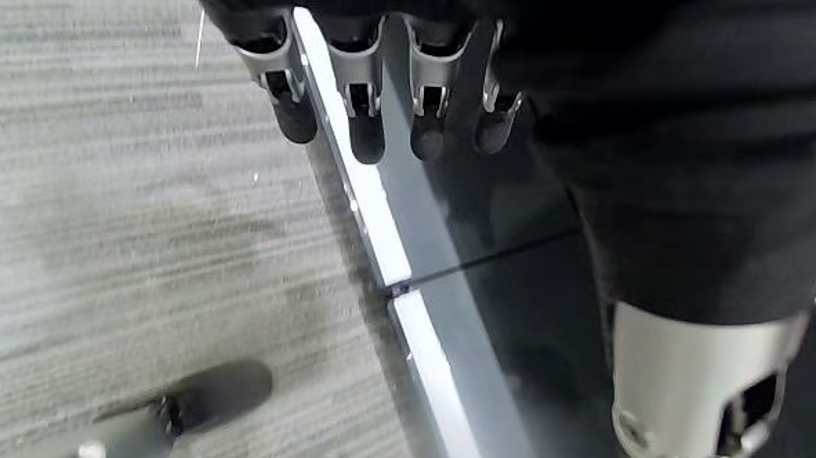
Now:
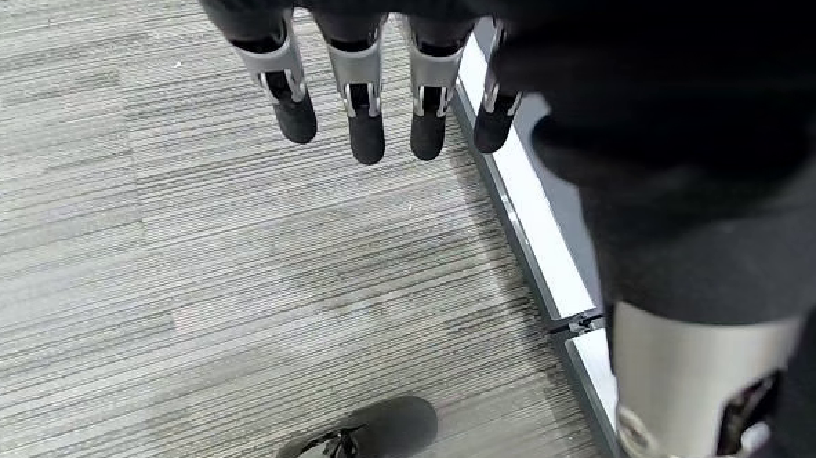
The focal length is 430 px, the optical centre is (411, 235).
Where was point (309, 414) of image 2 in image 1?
[132, 382]
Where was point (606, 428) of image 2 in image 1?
[417, 377]
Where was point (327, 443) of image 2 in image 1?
[151, 406]
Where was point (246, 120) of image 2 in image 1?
[60, 63]
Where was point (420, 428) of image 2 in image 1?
[254, 388]
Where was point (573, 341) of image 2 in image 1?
[393, 303]
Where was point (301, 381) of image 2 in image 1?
[123, 350]
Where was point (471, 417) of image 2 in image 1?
[306, 376]
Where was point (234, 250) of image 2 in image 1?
[42, 208]
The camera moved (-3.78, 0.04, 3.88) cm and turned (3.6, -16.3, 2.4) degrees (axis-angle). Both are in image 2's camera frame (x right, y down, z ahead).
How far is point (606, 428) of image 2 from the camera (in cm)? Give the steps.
Same point in image 1: (417, 377)
Lens distortion: small
Without the rotation = (417, 377) rotated by (-3.6, 16.3, -2.4) degrees = (552, 413)
Disparity in x = 552 - 606 = -54 px
Pixels from centre = 552 - 411 = 141 px
Depth = (focal length × move right - pixels from centre × move ahead) / disparity = (430 × (-3.78) - 141 × 3.88) / (-54) = (-1625.4 - 547.08) / (-54) = -2172.48 / (-54) = 40.2 cm
